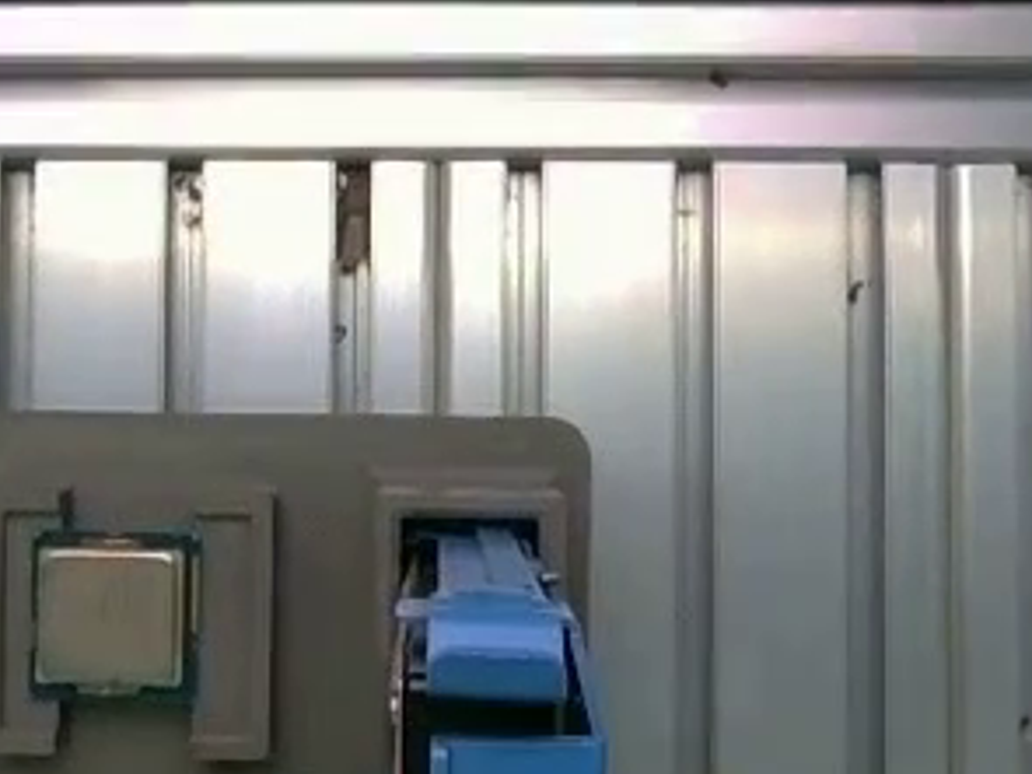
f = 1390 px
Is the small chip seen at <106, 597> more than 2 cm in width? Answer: yep
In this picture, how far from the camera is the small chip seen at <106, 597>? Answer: 30.3 cm
